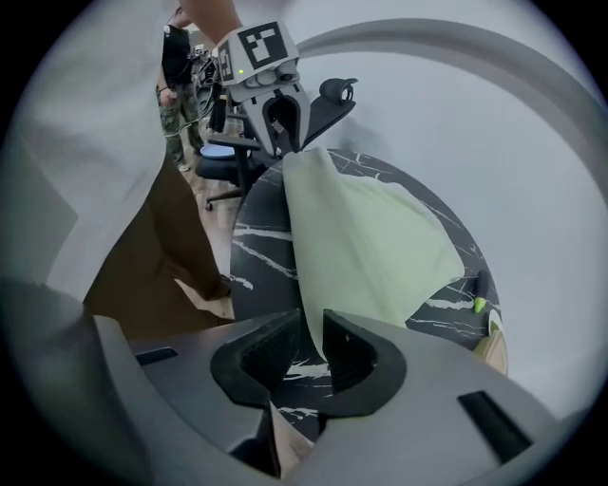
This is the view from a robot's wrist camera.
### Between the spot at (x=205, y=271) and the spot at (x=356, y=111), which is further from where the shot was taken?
The spot at (x=356, y=111) is deeper.

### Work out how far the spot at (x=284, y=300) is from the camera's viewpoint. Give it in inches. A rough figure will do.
The depth is 5 in.

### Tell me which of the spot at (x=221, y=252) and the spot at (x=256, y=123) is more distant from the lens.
The spot at (x=221, y=252) is farther.

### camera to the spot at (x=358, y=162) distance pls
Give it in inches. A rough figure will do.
Its depth is about 16 in.

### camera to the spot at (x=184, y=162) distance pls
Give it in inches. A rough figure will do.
It's about 50 in away.

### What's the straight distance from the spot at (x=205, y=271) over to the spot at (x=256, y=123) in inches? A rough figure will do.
Best guess: 19 in.

